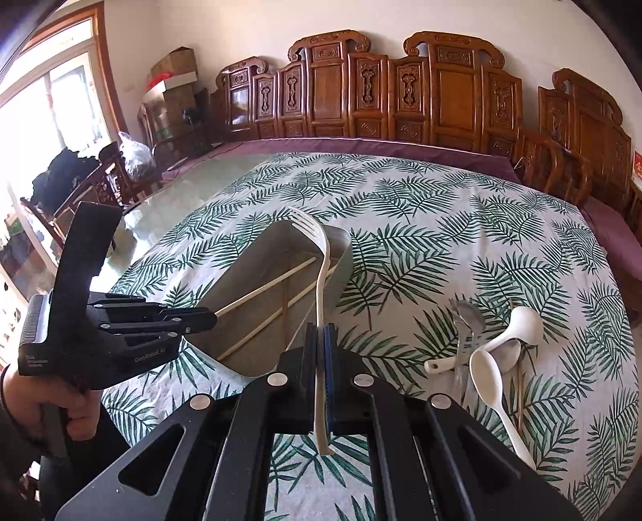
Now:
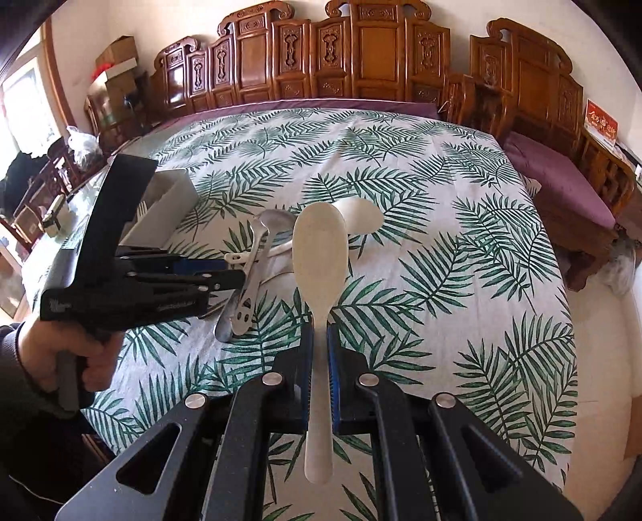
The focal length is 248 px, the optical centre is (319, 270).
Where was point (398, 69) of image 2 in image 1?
[475, 118]
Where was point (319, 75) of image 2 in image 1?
[398, 116]
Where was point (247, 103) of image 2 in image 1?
[319, 137]
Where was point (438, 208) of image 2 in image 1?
[571, 301]
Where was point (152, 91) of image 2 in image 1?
[213, 110]
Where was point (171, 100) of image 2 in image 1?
[233, 122]
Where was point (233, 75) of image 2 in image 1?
[305, 105]
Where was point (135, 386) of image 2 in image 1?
[327, 510]
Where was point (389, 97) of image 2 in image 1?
[466, 147]
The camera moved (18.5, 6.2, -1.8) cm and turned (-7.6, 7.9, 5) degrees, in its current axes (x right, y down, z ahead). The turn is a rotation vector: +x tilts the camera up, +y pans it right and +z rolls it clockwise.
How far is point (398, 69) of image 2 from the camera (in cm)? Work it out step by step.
Match in image 1: (475, 118)
Lens distortion: too large to triangulate
Depth by eye ~ 83.7 cm
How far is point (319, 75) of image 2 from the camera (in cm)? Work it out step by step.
Match in image 1: (398, 116)
Lens distortion: too large to triangulate
Depth by eye ~ 97.7 cm
